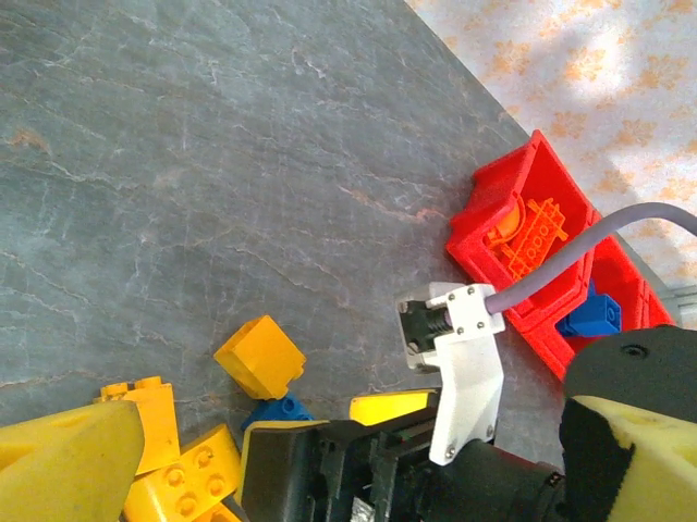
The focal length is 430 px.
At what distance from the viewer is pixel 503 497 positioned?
15.6 centimetres

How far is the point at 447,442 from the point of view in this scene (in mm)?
170

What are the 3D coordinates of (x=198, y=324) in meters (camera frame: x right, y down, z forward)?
(-0.089, 0.039, 0.264)

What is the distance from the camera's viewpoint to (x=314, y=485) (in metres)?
0.18

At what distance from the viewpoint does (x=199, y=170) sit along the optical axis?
295 mm

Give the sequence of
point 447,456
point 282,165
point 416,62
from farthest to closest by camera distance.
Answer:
point 416,62 > point 282,165 > point 447,456

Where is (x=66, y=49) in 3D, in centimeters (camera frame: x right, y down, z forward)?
(-17.2, -13.2, 26.4)

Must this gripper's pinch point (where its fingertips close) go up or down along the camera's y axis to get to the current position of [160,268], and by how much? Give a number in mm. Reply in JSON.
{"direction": "up", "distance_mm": 31}

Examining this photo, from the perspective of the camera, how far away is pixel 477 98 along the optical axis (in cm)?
57.0

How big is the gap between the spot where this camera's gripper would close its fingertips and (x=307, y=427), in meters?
0.10

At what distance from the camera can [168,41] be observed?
309mm

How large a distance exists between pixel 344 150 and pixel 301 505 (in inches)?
11.52

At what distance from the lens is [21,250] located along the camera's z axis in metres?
0.22

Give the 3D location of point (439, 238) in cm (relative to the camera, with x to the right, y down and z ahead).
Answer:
(9.7, -2.3, 43.1)

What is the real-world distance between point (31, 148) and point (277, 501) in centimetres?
22.7

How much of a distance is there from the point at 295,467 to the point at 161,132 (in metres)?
0.23

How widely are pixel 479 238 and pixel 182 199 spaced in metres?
0.25

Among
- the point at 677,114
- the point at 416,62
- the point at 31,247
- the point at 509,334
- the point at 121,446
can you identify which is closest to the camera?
the point at 121,446

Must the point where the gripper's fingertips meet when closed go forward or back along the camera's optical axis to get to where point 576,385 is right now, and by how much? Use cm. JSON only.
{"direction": "forward", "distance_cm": 2.2}

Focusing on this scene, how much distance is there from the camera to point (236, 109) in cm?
32.8

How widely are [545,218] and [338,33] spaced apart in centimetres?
28.8

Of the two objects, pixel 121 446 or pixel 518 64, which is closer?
pixel 121 446

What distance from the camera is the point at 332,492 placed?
16.5cm

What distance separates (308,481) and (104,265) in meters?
0.16

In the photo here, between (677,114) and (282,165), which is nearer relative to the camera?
(282,165)

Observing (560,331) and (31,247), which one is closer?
(31,247)

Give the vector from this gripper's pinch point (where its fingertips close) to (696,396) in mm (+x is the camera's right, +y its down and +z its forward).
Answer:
(86, -2, 11)
